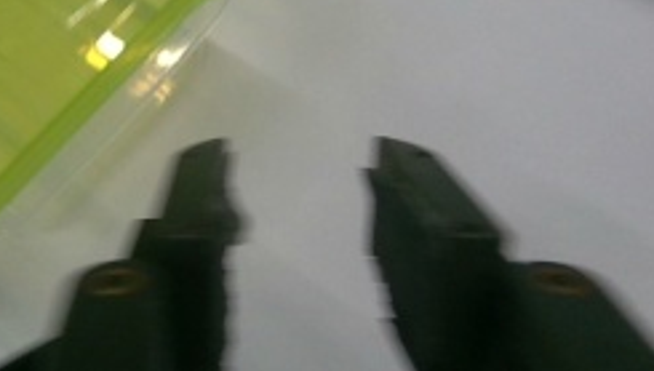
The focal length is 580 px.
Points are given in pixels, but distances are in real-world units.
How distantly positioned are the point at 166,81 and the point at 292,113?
0.043 meters

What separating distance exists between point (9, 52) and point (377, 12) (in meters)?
0.128

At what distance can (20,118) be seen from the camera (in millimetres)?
180

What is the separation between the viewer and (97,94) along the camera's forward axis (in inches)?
5.30

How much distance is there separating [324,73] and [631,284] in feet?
0.348

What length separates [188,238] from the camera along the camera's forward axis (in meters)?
0.075

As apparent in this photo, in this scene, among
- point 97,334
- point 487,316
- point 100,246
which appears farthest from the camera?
point 100,246

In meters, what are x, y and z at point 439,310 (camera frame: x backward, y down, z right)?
(-0.079, 0.016, 0.014)

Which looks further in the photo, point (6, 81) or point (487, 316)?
point (6, 81)

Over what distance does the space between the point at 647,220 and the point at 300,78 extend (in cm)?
10.8

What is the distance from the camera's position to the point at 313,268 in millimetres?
169

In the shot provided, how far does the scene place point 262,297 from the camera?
16.6cm

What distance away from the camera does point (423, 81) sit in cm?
18.9

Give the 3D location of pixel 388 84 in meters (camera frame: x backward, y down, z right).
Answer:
(-0.189, -0.033, 0.019)

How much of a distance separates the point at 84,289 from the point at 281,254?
10.4cm

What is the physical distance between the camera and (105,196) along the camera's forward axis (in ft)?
0.572

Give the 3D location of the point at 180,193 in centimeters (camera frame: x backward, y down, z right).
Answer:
(-8.7, 0.1, -2.3)

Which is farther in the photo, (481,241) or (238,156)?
(238,156)

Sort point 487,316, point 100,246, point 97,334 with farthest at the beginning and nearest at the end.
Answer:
point 100,246, point 487,316, point 97,334

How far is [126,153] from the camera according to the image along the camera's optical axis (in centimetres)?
17.9

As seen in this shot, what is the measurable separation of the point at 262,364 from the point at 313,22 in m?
0.111

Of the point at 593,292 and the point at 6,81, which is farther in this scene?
the point at 6,81

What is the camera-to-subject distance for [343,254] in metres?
0.171
